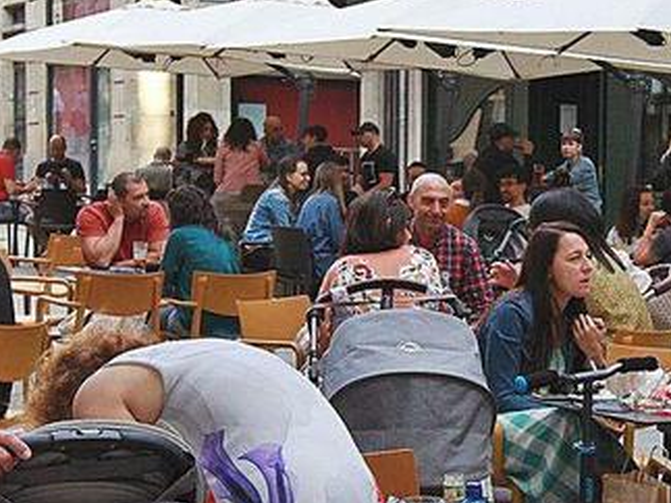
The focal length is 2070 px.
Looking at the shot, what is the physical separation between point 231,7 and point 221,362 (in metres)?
14.3

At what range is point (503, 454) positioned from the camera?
764 cm

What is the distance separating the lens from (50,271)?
1693 centimetres

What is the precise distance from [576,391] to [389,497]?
6.93ft

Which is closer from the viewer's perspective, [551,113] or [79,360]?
[79,360]

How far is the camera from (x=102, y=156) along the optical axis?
34.8 meters

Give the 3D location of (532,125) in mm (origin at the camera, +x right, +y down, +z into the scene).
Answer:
(2456, -1573, 25867)

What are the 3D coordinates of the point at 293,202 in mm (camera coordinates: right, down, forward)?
(-353, -419, 18039)

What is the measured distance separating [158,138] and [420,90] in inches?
247

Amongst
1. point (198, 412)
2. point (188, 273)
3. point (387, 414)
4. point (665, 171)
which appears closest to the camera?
point (198, 412)

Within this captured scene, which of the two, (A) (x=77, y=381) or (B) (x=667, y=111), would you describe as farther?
(B) (x=667, y=111)

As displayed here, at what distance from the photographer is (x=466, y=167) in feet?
64.9

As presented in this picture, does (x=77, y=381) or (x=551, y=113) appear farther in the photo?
(x=551, y=113)

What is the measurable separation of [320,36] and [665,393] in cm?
751

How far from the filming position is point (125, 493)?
3.92 m

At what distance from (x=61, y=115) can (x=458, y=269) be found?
26063mm

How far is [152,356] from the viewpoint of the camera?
4268 millimetres

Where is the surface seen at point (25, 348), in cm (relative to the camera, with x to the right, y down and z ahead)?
(-141, 44, 968)

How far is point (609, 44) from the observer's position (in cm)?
1465

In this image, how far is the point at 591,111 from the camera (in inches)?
991

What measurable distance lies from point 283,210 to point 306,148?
12.8 ft

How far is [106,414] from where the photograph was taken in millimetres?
4173

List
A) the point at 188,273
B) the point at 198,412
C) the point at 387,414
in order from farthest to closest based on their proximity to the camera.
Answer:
the point at 188,273, the point at 387,414, the point at 198,412
